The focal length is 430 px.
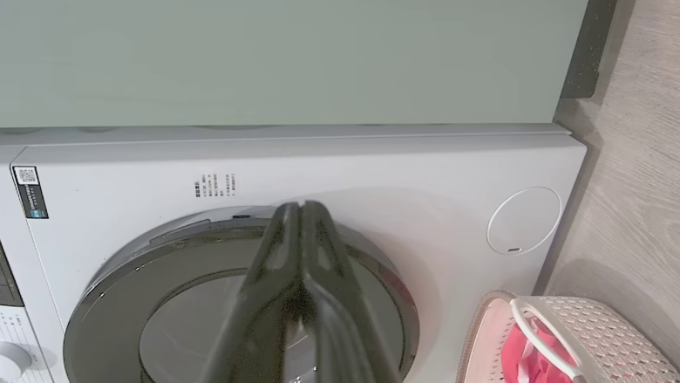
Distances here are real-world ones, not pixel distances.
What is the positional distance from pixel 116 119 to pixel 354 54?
27.6 centimetres

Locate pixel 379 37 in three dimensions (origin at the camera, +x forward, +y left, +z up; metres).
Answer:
(0.478, -0.044, 0.172)

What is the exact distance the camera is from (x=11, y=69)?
0.402m

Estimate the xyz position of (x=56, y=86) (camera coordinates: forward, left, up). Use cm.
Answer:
(42.1, 30.0, 11.1)

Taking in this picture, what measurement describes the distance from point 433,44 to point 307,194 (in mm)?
230

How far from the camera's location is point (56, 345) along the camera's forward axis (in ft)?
1.881

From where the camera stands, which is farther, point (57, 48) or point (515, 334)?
point (515, 334)

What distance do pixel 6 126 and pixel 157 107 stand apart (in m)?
0.165

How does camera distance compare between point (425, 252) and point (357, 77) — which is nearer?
point (357, 77)

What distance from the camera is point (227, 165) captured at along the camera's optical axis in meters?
0.493

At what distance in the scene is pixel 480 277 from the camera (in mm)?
676

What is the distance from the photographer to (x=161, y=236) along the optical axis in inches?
20.14

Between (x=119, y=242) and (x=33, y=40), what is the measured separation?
0.813 ft

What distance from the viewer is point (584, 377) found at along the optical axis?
46.3 centimetres

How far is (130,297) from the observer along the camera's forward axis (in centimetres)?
51.8

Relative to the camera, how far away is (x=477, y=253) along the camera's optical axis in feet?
2.129

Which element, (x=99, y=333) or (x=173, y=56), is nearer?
(x=173, y=56)

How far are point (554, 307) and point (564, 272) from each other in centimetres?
14.7

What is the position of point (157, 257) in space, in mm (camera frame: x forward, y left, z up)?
(494, 218, -80)

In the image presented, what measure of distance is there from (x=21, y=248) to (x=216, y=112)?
0.301 meters

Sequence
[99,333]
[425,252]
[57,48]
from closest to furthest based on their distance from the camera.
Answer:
[57,48]
[99,333]
[425,252]

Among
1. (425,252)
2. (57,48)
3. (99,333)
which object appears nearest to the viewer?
(57,48)

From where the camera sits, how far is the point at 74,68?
0.417m
